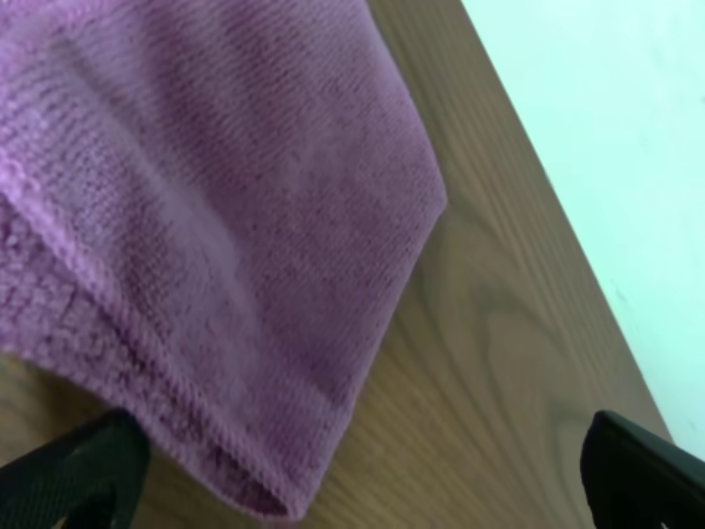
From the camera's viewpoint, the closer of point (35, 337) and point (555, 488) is point (35, 337).
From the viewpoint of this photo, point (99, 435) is 8.1 cm away.
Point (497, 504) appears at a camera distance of 27.1 cm.
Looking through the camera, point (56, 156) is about 7.6 cm away.
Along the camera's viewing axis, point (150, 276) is 8.8 cm out.
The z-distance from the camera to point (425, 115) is 22.5 cm.
